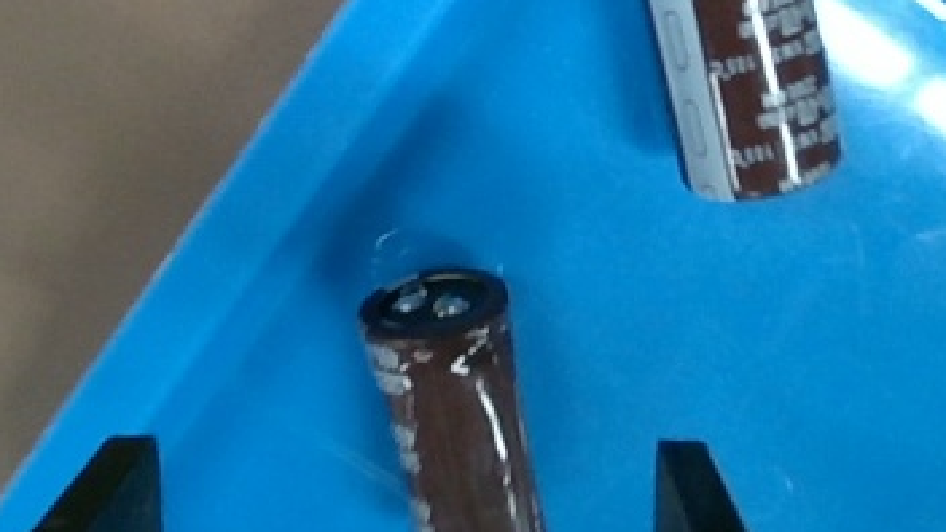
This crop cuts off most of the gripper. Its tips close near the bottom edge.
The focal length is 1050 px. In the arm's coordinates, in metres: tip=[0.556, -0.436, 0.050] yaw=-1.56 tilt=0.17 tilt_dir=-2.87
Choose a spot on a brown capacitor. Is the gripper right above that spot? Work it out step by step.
Brown capacitor: at (436, 329)
Where the gripper would land: (407, 415)
Error right in the picture ≈ 0.005 m
Error up in the picture ≈ 0.017 m
Picture right, in the arm's axes = (cos(yaw), sin(yaw)) = (cos(-1.56), sin(-1.56)) = (0.011, -1.000)
Picture up, in the arm's axes = (-sin(yaw), cos(yaw)) = (1.000, 0.011)
Move = error right × picture right + error up × picture up = 0.005 × (0.011, -1.000) + 0.017 × (1.000, 0.011) = (0.017, -0.005) m
Goal = tip + move = (0.556, -0.436) + (0.017, -0.005) = (0.573, -0.441) m
Distance to move = √(0.017² + (-0.005)²) = 0.018 m
Lined up (within 0.02 m)? 0.018 < 0.02, so yes
